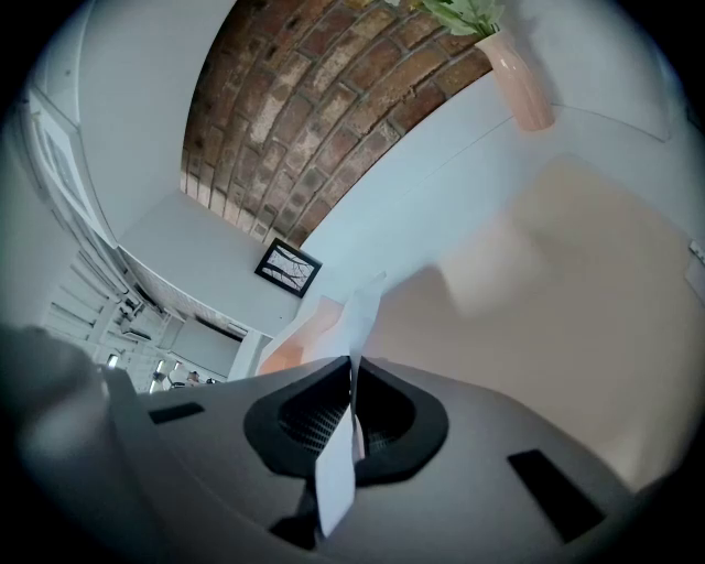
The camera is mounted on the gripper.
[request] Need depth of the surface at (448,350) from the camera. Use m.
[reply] Approx. 0.108 metres.
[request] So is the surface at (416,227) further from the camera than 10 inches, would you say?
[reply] No.
